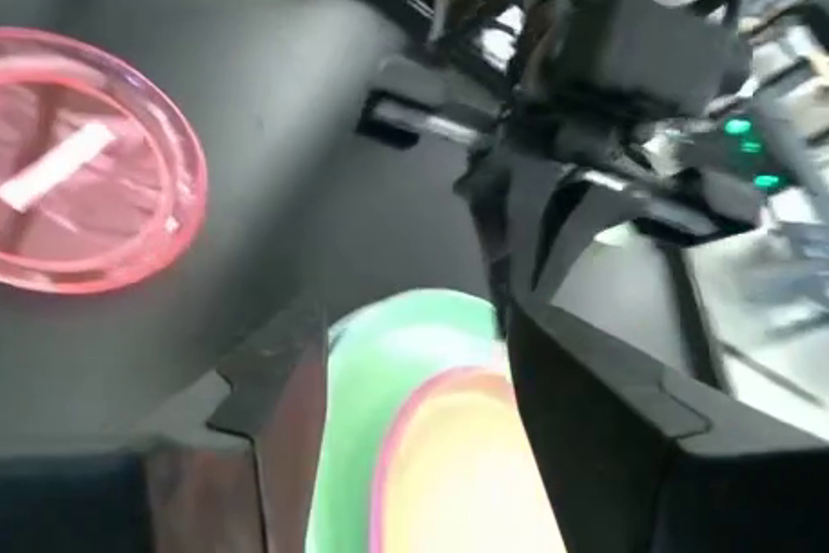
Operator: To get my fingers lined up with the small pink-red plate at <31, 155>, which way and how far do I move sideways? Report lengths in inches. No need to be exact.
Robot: Left: 7 inches.
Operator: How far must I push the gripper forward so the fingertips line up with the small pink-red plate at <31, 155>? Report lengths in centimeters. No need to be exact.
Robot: Approx. 19 centimeters.
